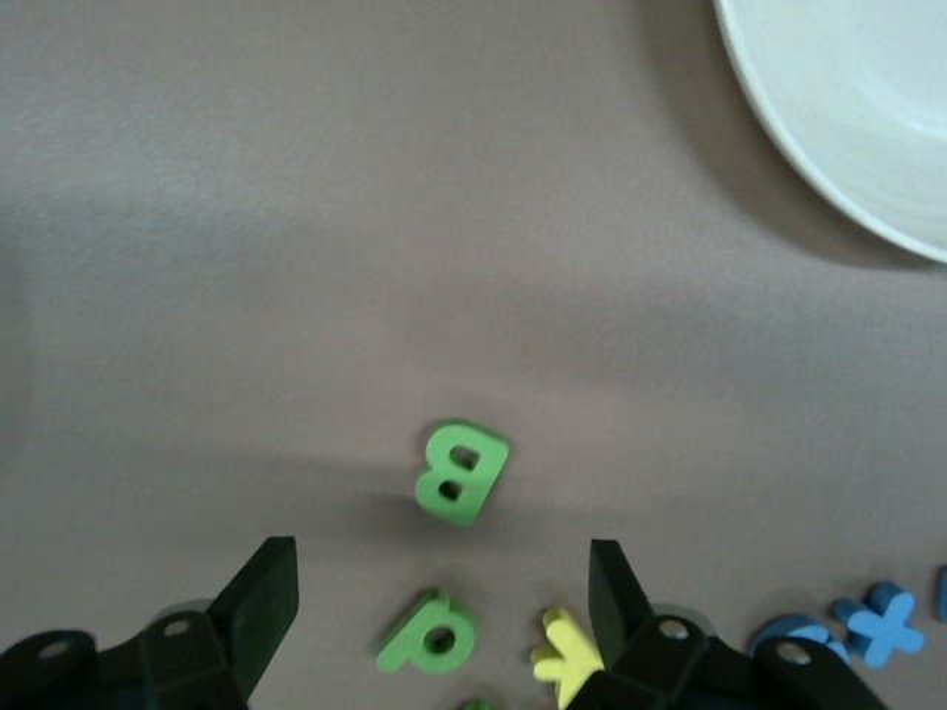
**how far the cream plate at (844, 77) from gripper fingers
Tell me briefly.**
Around 18.9 centimeters, I'd say.

